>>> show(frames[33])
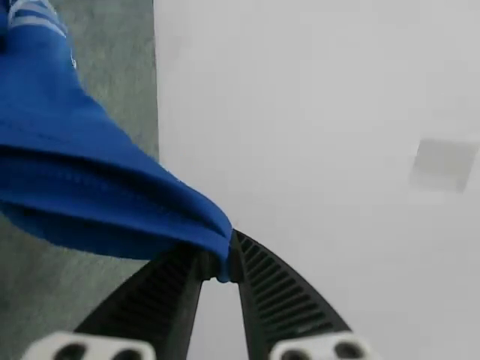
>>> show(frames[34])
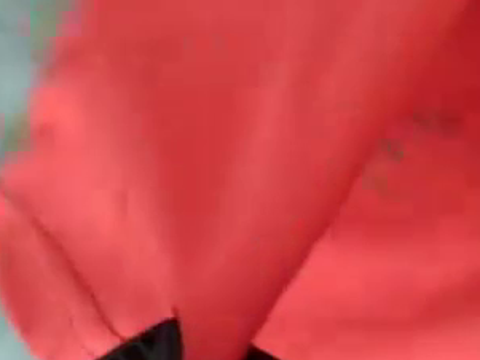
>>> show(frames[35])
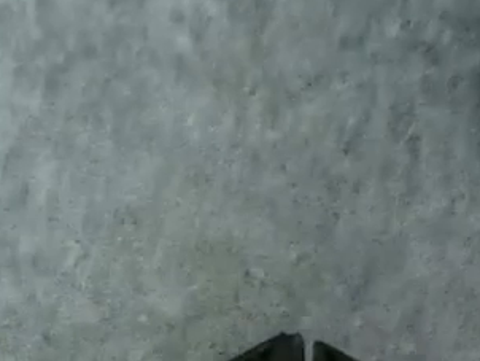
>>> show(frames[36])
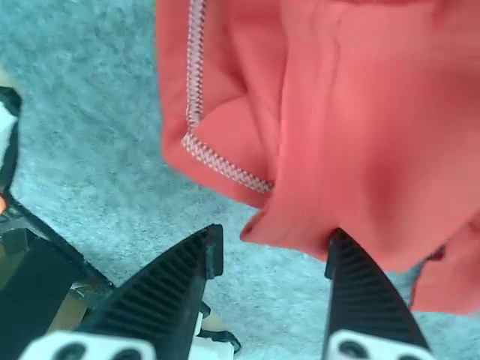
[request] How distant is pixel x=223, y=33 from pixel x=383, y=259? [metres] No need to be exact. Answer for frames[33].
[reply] 0.37
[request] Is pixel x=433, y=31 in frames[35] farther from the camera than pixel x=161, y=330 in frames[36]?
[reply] yes
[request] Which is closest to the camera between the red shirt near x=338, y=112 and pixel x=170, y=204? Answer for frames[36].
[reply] red shirt near x=338, y=112
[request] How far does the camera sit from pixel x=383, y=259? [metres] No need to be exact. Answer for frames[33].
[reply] 0.46
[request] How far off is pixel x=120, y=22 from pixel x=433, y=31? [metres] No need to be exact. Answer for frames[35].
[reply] 0.09
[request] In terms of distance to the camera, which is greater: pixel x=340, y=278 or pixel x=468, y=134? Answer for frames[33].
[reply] pixel x=340, y=278
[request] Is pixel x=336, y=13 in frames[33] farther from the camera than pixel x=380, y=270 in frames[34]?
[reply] yes
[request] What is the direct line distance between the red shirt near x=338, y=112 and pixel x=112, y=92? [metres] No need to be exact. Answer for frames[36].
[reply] 0.09
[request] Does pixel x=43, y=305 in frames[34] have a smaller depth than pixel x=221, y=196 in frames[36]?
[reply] no
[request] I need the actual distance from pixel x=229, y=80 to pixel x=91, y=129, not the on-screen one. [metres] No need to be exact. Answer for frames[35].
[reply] 0.04
